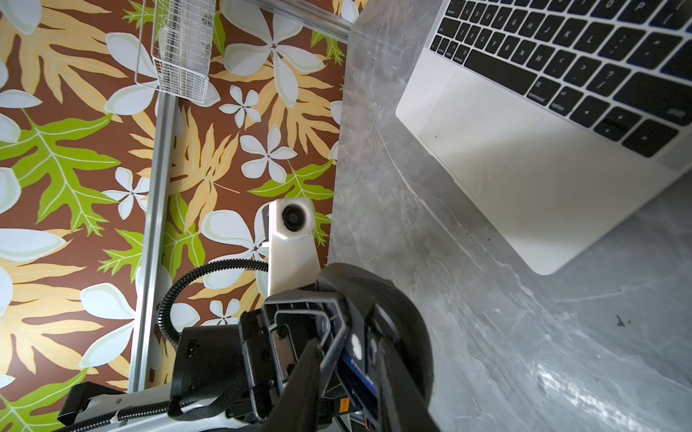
Q1. Is the spot at pixel [140, 318] or the spot at pixel [624, 19] the nearer one?
A1. the spot at pixel [624, 19]

Q2. Is the spot at pixel [201, 301] or the spot at pixel [406, 258] the nearer one?
A2. the spot at pixel [406, 258]

Q3. Is the spot at pixel [125, 292] or the spot at pixel [116, 405] the nearer one?
A3. the spot at pixel [116, 405]

Q4. Is the gap between the camera and the spot at pixel [403, 218] smaller than 200 mm? True or false?
A4. false

